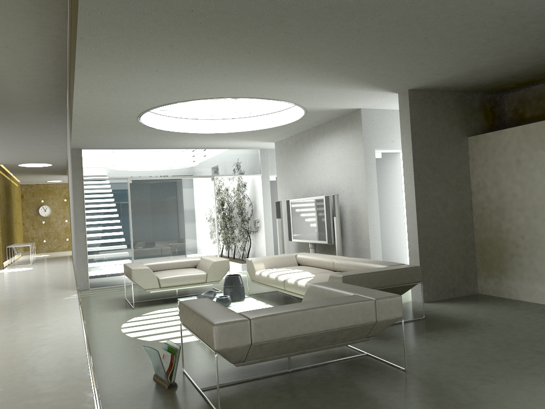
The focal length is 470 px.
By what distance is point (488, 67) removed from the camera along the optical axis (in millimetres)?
5197

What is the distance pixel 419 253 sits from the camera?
19.5ft

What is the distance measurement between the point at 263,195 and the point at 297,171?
72.6 inches

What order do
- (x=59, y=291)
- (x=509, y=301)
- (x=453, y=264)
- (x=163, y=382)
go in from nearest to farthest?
(x=163, y=382) → (x=509, y=301) → (x=453, y=264) → (x=59, y=291)

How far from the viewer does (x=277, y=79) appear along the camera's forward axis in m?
5.15

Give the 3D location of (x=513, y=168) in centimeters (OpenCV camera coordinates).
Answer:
(292, -44, 573)

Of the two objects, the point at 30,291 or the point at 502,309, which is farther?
the point at 30,291

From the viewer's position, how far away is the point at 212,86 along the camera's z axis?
5.28 metres

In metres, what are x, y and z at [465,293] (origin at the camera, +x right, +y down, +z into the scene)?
(2.55, 1.17, 6.23)

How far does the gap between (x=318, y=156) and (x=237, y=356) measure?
18.0ft

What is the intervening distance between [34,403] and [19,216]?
20096 millimetres

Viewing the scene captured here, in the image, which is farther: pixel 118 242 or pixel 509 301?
pixel 118 242

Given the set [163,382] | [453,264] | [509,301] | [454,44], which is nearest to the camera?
[163,382]

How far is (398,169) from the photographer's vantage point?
7.37 m

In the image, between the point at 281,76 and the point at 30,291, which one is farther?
the point at 30,291

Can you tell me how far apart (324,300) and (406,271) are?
1.88m

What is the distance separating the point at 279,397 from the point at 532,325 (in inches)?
113

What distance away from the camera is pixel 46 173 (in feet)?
60.5

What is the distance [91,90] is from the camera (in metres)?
5.14

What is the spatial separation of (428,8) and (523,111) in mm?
3647

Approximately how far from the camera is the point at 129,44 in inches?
153

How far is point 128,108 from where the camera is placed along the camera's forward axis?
6.09 meters

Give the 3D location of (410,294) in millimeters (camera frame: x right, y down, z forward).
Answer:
(1914, 1248, 6567)
